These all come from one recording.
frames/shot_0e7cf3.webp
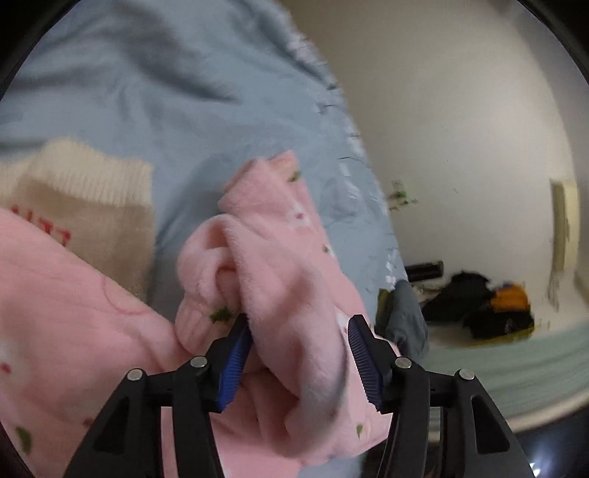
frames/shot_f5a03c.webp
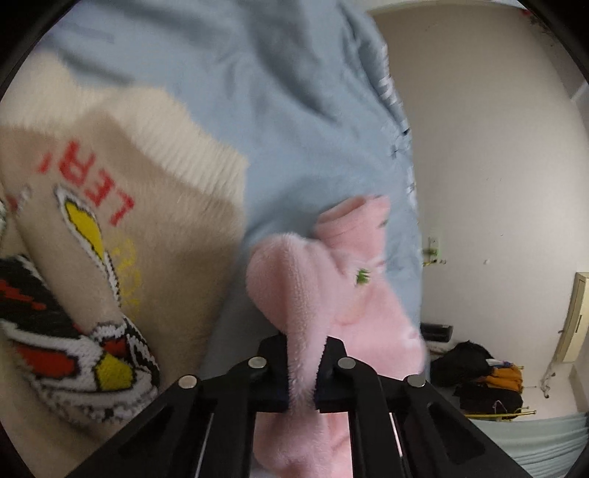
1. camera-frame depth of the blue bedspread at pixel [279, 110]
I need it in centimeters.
20.5 cm
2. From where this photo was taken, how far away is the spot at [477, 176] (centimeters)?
122.1 cm
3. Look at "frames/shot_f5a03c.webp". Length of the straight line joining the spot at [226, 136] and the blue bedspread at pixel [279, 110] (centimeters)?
7.8 cm
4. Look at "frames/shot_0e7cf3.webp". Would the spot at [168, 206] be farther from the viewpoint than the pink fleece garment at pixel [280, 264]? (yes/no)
Yes
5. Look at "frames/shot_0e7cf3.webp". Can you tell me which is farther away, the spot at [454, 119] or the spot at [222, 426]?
The spot at [454, 119]
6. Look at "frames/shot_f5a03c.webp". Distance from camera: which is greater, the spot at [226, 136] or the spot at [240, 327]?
The spot at [226, 136]
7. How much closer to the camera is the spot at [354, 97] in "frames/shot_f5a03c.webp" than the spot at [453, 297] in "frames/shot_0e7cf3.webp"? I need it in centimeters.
127.8 cm
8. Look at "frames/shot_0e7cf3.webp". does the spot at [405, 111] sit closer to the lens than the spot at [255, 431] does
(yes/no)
No
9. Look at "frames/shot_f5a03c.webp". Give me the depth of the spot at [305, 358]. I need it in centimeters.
8.2 cm
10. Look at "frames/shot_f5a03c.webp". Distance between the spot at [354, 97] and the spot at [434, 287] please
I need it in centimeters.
180.3 cm
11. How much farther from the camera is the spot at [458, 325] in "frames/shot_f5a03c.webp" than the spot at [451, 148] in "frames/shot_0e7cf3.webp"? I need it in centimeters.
32.1 cm
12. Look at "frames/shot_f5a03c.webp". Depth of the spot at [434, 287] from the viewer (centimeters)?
170.9 cm
